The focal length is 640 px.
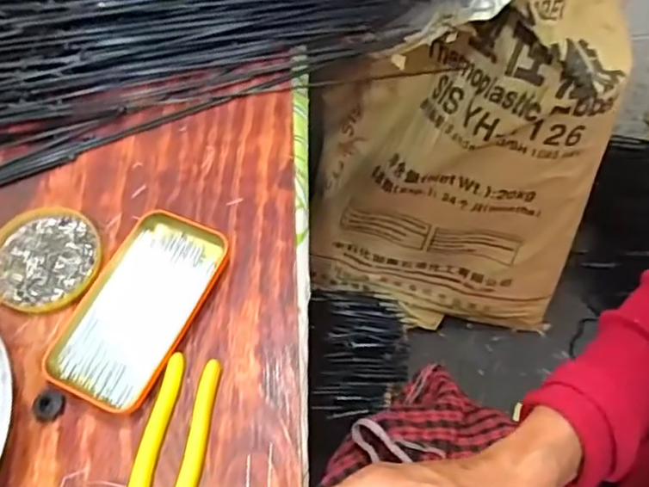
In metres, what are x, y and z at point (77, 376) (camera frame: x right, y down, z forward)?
(-0.170, 0.091, 0.441)

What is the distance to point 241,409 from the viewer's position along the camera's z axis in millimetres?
432

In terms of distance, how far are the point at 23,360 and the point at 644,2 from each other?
3.488 ft

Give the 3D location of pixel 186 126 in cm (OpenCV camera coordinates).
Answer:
(-12.0, -10.1, 55.8)

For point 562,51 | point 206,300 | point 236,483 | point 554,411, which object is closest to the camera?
point 554,411

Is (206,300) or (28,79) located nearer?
(206,300)

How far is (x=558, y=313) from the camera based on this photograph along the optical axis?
131.5cm

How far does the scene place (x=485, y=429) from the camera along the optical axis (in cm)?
61.5

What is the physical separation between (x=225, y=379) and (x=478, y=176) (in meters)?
0.63

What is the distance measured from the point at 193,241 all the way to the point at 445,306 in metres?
0.81

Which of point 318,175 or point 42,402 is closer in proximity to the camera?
point 42,402

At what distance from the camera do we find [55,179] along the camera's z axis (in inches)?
20.71

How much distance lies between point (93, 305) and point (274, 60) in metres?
0.27

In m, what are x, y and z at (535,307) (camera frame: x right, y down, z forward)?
(0.400, 0.121, 1.214)

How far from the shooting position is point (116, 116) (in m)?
0.56

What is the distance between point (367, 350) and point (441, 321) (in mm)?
233

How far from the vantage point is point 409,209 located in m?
1.04

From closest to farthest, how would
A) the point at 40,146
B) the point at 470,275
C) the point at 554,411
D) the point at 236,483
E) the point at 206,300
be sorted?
the point at 554,411
the point at 236,483
the point at 206,300
the point at 40,146
the point at 470,275

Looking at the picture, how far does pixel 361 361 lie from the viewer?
3.582 feet

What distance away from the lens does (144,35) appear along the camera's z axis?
0.57m

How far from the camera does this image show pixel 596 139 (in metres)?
0.91

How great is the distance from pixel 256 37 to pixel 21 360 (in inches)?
13.39
